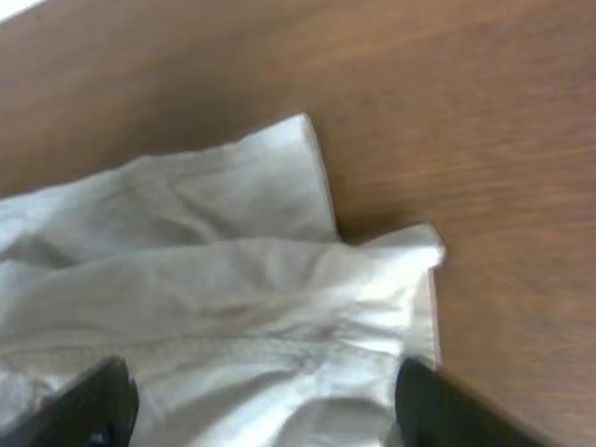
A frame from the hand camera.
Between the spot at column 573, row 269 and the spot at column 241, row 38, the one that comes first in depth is the spot at column 573, row 269.
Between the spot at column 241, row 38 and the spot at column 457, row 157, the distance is 15.3 centimeters.
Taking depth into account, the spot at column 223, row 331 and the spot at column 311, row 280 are 5.0 centimeters apart.
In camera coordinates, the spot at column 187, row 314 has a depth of 21.2 centimeters.
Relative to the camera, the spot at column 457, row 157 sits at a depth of 20.4 centimeters.
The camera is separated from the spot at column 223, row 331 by 20.4 centimeters.
